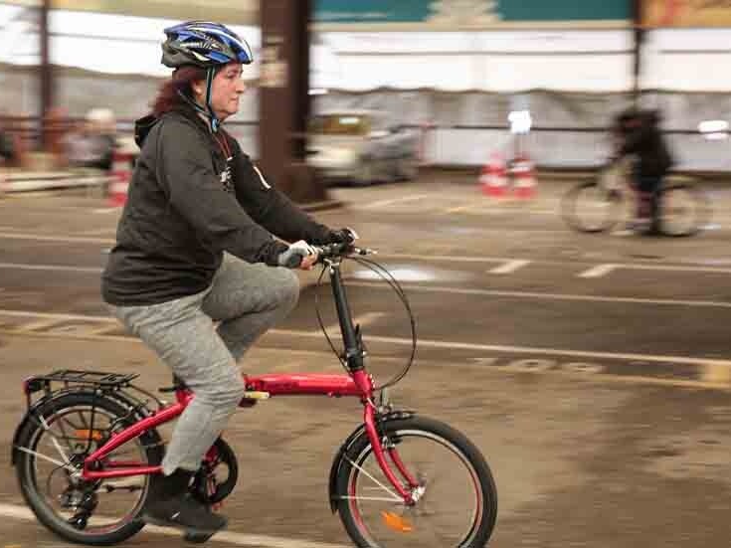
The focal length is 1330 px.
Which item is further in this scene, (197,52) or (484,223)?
(484,223)

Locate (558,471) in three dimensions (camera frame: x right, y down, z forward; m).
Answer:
(0.92, 0.94, 6.33)

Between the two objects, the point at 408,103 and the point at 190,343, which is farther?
the point at 408,103

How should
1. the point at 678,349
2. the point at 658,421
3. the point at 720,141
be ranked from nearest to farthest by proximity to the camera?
the point at 658,421
the point at 678,349
the point at 720,141

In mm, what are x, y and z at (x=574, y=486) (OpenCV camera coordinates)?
(959, 977, 6091)

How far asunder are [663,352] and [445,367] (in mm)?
1705

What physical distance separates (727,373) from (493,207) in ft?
43.5

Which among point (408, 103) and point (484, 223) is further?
point (408, 103)

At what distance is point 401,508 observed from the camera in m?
4.71

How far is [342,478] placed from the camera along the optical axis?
4733 millimetres

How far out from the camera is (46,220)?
19.0 metres

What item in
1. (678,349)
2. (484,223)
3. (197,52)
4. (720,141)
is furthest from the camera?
(720,141)

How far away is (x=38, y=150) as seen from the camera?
94.0 ft

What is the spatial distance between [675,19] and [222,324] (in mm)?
28432

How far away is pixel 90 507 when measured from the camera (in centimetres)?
516

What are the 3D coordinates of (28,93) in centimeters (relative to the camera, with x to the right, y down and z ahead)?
(-846, -452, 3358)

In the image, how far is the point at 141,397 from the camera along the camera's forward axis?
7817 millimetres

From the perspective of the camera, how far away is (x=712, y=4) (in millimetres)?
31496

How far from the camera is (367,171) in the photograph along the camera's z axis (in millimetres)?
26239

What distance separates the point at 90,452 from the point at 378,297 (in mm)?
6786

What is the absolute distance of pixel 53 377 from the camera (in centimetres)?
495

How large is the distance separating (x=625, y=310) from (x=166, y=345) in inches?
281

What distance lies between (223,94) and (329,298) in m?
7.19
